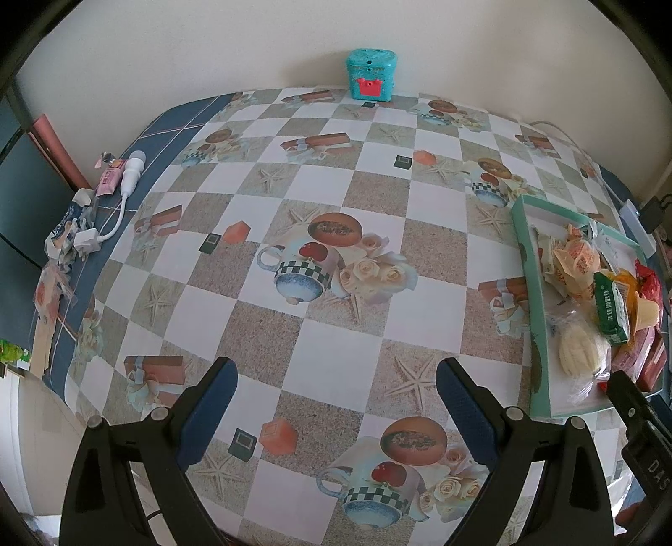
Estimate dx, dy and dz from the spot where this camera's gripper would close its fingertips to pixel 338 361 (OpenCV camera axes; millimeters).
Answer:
(3, 22, 67)

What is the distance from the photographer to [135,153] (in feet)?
1.068

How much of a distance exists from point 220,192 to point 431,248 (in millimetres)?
258

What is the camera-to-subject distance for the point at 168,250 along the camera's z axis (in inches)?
10.17

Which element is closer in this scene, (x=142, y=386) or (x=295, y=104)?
(x=142, y=386)

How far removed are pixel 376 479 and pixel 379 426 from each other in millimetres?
44

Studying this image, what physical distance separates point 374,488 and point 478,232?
25.7 centimetres

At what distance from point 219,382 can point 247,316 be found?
0.133 meters

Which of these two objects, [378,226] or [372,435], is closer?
[372,435]

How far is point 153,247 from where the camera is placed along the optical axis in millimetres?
264

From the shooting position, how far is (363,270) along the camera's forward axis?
8.95 inches

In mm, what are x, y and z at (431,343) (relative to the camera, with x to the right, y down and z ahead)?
(78, 44, 197)

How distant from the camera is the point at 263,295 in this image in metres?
0.226

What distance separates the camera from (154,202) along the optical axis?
30.1cm

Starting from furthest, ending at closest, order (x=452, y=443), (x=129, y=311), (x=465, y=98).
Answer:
(x=465, y=98), (x=129, y=311), (x=452, y=443)

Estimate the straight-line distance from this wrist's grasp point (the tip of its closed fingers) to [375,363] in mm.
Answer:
75

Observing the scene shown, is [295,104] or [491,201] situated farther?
[295,104]

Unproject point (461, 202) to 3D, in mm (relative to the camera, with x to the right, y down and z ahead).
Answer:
(141, -96, 253)

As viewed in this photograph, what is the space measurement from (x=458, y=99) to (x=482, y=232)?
336 mm

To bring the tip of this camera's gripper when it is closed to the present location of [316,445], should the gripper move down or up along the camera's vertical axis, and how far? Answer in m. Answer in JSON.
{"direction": "down", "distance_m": 0.084}

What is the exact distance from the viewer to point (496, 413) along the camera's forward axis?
65mm

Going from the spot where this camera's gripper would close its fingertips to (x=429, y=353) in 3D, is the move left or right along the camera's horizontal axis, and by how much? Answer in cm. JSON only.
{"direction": "right", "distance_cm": 7.6}

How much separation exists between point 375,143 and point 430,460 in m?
0.359

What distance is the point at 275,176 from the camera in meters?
0.290

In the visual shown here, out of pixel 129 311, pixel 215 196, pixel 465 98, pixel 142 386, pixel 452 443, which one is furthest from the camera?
pixel 465 98

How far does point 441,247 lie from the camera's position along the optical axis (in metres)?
0.232

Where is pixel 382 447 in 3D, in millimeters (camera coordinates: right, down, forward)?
(36, 119, 166)
